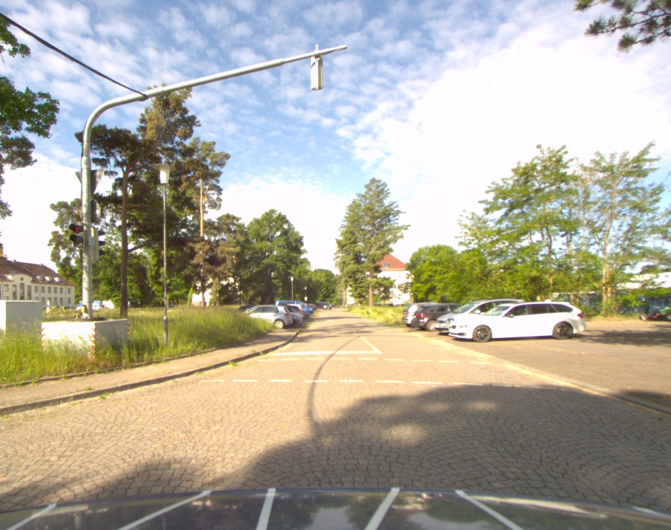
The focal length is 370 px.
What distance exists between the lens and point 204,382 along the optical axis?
7636 millimetres

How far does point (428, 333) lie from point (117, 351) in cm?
1559

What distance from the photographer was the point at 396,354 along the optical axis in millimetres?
11615

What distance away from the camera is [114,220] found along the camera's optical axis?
23.6 m

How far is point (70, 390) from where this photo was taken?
6232 mm

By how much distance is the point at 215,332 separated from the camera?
12.4m

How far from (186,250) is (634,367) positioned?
63.1ft

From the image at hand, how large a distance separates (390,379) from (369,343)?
654 centimetres

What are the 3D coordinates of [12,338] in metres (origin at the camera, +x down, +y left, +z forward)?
(1.49, 6.72, 6.41)

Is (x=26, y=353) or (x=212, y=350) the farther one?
(x=212, y=350)

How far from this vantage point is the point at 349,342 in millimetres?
14742

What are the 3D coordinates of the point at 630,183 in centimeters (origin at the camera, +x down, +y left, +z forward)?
(-439, -1628, 2491)

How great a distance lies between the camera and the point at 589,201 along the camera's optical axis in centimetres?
2439

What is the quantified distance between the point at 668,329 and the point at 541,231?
335 inches

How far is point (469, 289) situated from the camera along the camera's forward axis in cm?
2430

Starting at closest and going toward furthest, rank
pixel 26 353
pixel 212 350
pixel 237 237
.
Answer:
1. pixel 26 353
2. pixel 212 350
3. pixel 237 237

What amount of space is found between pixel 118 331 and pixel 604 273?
27491mm

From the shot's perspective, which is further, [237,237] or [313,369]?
[237,237]

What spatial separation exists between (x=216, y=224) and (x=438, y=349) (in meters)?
61.6

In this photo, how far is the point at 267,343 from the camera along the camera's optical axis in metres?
14.0

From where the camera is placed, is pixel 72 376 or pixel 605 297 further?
pixel 605 297

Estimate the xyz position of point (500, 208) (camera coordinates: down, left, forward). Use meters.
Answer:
(-3.42, -10.05, 26.14)

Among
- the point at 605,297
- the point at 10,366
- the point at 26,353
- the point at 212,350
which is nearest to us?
the point at 10,366
